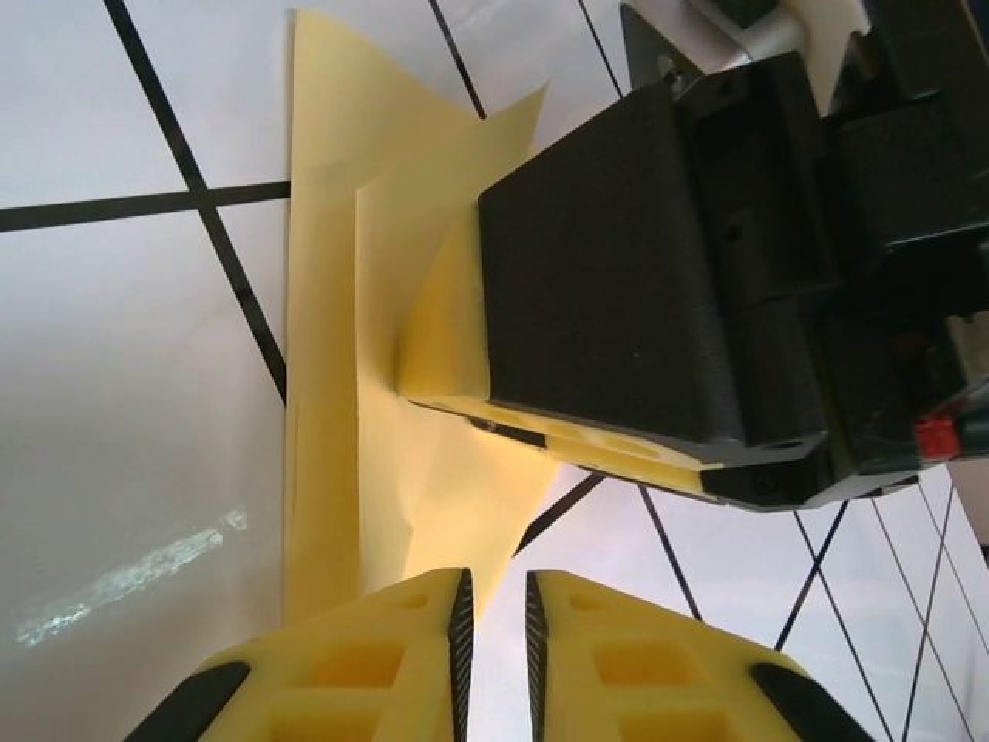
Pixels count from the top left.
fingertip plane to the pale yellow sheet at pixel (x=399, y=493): 4.2 cm.
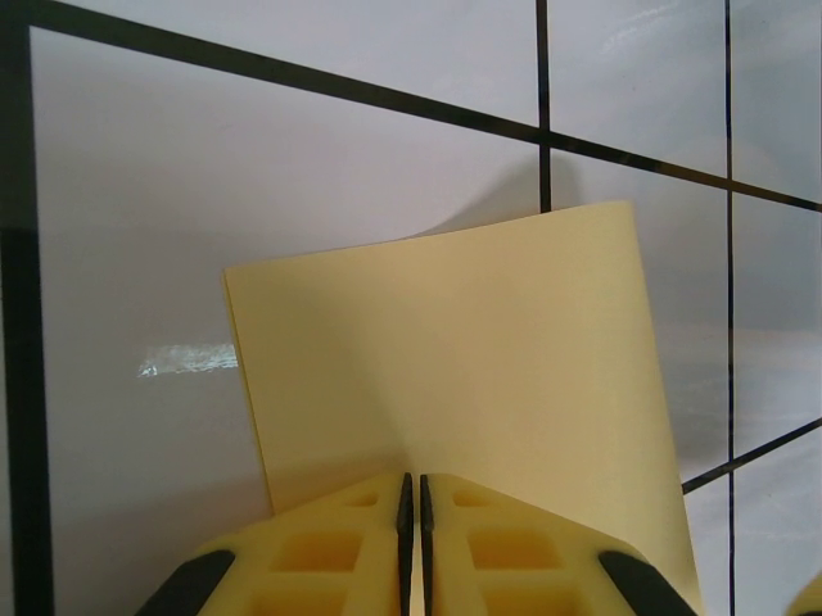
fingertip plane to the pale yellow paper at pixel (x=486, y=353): 2.4 cm.
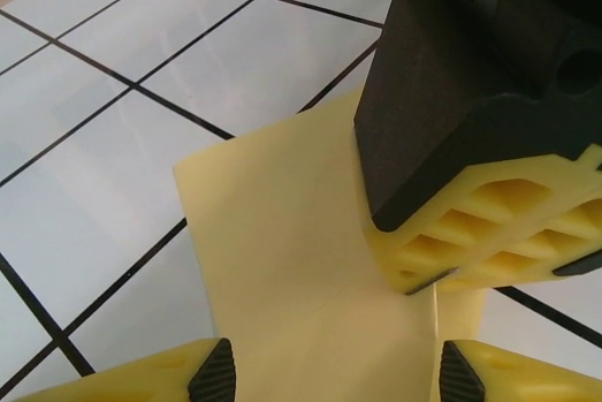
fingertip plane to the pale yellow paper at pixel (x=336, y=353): 3.2 cm.
